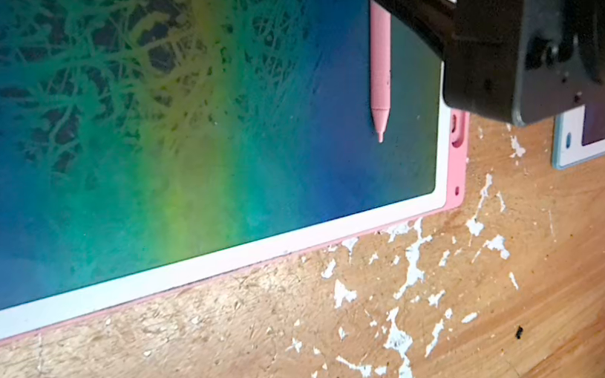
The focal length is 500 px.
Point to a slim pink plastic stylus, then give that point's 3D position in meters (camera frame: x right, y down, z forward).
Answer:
(381, 54), at (0.036, -0.058, 0.225)

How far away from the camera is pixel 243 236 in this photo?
20.4 cm

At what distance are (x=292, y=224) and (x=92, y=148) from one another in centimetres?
8.6

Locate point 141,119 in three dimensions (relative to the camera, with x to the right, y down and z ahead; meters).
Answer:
(-0.054, -0.022, 0.172)

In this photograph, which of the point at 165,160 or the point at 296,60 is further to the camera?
the point at 296,60

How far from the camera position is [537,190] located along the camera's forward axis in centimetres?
33.0

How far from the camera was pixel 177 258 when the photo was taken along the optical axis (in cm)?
19.1

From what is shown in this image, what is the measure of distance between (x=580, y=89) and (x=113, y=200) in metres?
0.155

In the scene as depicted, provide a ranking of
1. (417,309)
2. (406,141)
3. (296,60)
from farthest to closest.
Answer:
(417,309) → (406,141) → (296,60)

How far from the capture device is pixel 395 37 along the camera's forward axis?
0.746 feet

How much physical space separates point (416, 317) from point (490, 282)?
6.8cm

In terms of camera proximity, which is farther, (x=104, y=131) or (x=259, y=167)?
(x=259, y=167)

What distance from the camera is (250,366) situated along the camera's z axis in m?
0.224

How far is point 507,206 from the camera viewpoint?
31.2cm

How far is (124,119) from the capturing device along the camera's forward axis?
16.9 cm

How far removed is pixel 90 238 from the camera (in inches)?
6.73

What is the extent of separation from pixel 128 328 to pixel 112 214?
4.2 centimetres

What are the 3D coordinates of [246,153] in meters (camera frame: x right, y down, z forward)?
(-0.021, -0.013, 0.197)
